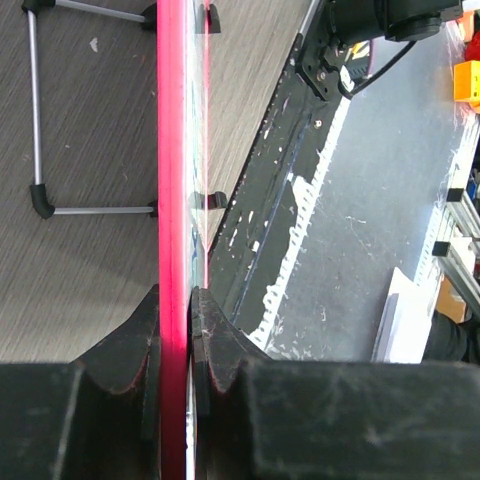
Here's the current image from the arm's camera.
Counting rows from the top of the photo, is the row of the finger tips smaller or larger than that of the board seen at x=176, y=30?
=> The row number is larger for the finger tips.
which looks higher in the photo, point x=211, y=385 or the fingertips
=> In the photo, the fingertips appear higher than point x=211, y=385.
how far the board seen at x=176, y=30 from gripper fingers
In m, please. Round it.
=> Estimated at 0.09 meters.
